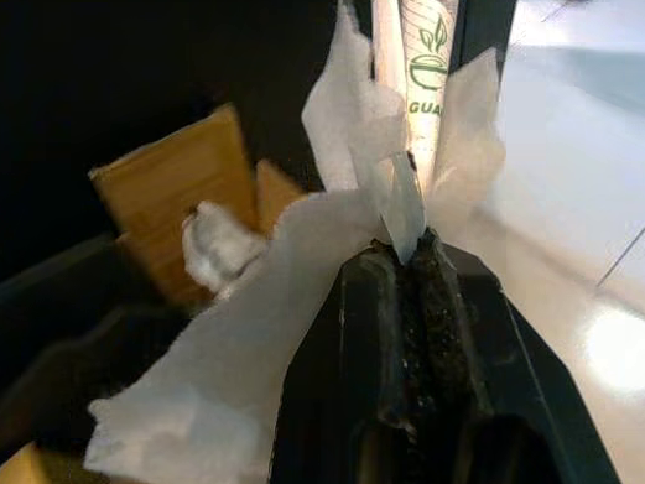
please estimate depth for the paper wrapper at 412,36
(A) 5 centimetres
(B) 11 centimetres
B
In the actual world, point 162,145 is how far from the paper wrapper at 412,36?
(A) 44 centimetres
(B) 63 centimetres
(C) 21 centimetres
(D) 31 centimetres
A
distance from camera to point 308,286?
(A) 5 centimetres
(B) 10 centimetres
(C) 2 centimetres
B
